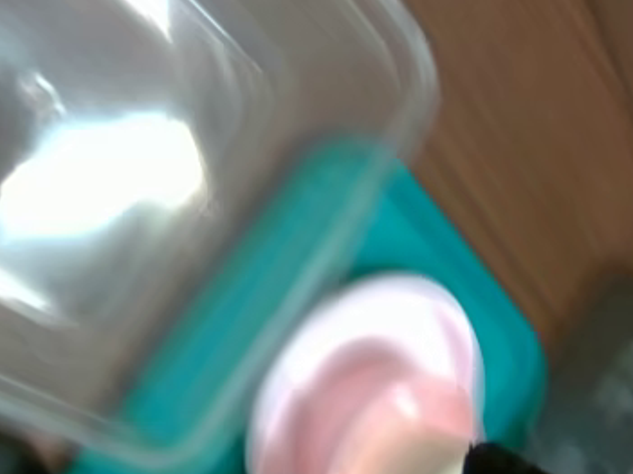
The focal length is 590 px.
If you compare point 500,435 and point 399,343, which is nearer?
point 399,343

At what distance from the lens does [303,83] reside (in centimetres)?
31.8

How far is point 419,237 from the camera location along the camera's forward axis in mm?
395

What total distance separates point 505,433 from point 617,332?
120mm

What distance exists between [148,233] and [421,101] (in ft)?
0.627

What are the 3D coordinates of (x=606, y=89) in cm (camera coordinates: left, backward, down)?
(-21.9, -49.0, -11.3)

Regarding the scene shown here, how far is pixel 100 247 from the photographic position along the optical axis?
0.877 ft

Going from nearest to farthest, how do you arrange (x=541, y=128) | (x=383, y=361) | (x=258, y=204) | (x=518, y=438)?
(x=258, y=204) → (x=383, y=361) → (x=541, y=128) → (x=518, y=438)

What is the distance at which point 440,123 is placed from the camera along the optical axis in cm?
39.1

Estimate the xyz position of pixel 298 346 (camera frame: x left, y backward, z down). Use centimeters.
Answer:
(1.1, -33.7, 6.3)

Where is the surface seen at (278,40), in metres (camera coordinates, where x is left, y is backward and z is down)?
(0.020, -0.303, -0.100)

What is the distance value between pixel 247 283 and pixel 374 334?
0.333 ft

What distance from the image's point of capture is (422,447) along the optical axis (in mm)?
328

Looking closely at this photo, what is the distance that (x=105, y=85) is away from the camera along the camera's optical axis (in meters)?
0.254

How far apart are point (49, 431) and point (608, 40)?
0.452 m

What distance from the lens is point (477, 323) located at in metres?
0.456

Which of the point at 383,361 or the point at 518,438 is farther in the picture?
the point at 518,438

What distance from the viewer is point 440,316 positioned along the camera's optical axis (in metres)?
0.404

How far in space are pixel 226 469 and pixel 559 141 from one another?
33.9 cm

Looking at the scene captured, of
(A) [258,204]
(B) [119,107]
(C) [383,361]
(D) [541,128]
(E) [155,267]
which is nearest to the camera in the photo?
(B) [119,107]

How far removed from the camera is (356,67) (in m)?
0.338

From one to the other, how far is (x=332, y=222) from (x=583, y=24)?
0.248 meters

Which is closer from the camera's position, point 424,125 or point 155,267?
point 155,267
